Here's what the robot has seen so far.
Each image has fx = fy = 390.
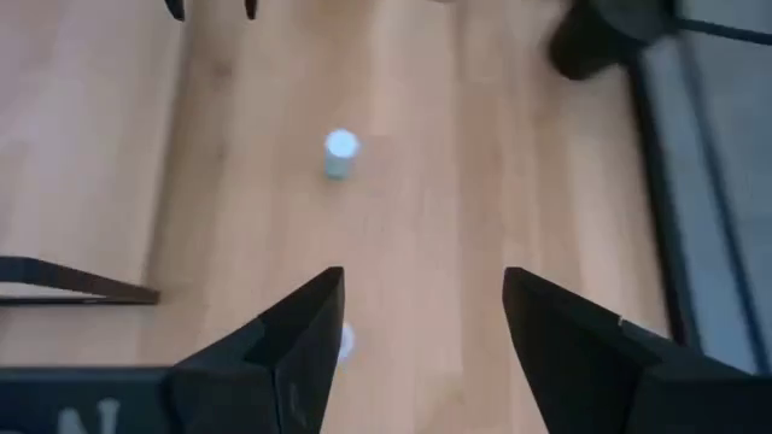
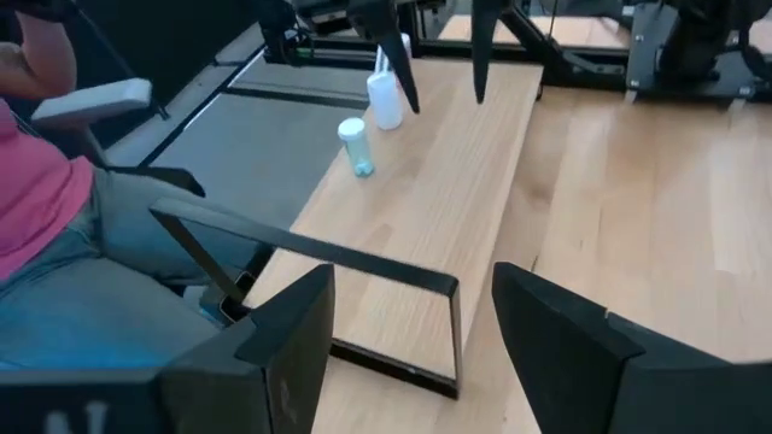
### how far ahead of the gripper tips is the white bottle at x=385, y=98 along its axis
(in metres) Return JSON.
{"estimate_m": 0.366}

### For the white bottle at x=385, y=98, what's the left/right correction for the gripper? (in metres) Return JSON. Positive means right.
{"right_m": -0.014}

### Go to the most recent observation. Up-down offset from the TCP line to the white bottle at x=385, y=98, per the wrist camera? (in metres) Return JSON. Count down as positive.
{"down_m": -0.025}

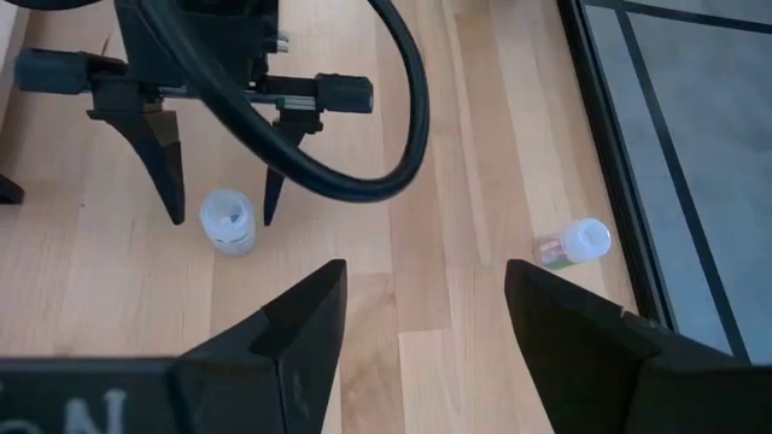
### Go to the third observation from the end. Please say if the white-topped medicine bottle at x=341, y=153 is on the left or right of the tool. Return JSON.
{"estimate": "left"}

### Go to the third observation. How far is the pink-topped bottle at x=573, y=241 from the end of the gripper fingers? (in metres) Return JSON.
{"estimate_m": 0.259}

